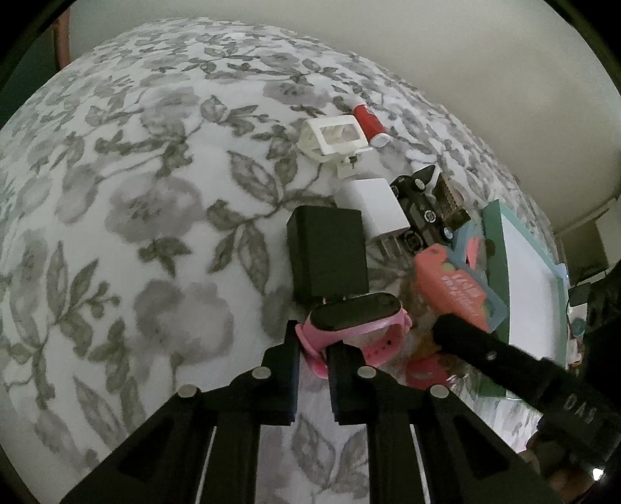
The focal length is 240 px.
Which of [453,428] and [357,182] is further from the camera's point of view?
[357,182]

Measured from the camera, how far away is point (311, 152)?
17.6cm

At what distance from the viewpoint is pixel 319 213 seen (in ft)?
0.43

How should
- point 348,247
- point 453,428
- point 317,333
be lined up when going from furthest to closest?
point 348,247, point 317,333, point 453,428

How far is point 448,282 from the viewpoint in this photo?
120 mm

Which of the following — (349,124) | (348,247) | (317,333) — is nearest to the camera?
(317,333)

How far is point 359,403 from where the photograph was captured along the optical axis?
0.07 meters

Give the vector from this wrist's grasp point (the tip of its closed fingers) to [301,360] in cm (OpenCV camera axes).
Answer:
(-0.4, 2.0, 0.1)

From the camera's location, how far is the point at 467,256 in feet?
0.56

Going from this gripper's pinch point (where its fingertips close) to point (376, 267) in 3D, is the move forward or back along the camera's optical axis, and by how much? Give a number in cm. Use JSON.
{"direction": "forward", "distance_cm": 3.7}

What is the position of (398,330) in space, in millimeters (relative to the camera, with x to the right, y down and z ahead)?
(46, 33, 114)

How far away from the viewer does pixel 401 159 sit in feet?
0.73

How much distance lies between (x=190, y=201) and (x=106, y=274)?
0.07 metres

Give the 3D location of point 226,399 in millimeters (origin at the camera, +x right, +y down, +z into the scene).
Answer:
(-27, 43, 65)

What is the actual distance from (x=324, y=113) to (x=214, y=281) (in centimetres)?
20.2

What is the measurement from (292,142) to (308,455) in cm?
23.3

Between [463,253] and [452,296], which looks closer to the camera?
[452,296]

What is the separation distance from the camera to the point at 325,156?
0.17 meters

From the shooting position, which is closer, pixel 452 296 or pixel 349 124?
pixel 452 296

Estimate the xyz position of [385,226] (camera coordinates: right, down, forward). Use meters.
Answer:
(0.050, -0.026, 0.150)

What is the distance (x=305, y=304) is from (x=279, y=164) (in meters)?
0.11

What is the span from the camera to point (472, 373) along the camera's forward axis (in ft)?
0.54

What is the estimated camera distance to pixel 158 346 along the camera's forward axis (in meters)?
0.11

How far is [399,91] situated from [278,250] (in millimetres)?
372

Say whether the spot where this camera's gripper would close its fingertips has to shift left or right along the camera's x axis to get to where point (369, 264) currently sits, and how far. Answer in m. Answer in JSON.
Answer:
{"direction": "right", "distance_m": 0.043}

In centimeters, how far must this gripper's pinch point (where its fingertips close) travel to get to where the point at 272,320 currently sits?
2.2

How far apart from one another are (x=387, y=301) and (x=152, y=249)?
0.14 meters
